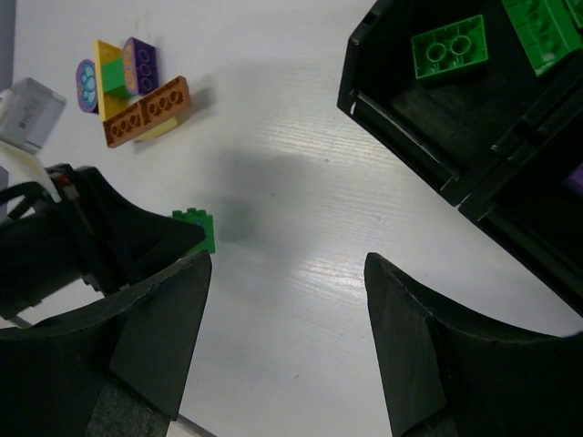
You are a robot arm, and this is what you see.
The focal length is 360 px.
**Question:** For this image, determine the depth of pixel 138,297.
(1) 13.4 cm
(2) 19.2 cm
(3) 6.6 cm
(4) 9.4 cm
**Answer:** 4

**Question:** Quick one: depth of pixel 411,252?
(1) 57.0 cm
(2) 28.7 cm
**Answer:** 2

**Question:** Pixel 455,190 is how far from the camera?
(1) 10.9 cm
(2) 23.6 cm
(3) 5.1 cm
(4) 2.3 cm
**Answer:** 2

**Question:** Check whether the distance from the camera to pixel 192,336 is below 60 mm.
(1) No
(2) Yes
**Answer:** 1

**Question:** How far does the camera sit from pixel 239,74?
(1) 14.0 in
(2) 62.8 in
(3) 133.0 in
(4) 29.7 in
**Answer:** 1

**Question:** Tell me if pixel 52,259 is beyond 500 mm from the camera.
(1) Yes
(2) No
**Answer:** 2

